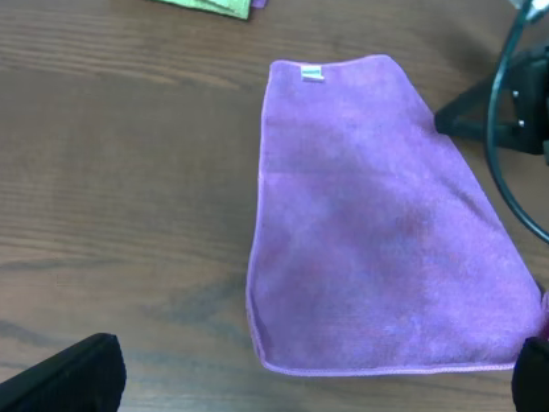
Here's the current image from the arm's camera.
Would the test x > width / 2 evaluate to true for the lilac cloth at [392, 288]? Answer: yes
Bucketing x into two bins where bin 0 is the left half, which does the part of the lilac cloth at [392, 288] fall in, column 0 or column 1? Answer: column 1
